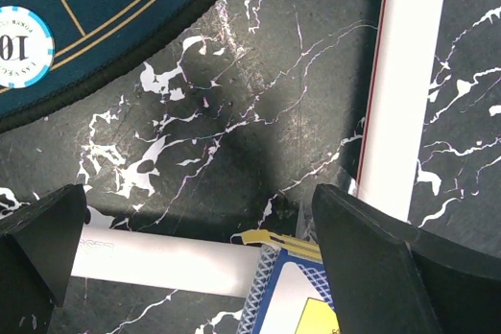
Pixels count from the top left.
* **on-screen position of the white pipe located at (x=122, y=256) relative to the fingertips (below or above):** Below
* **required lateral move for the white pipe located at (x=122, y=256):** Left
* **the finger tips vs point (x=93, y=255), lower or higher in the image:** Higher
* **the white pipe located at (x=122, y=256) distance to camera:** 20 centimeters
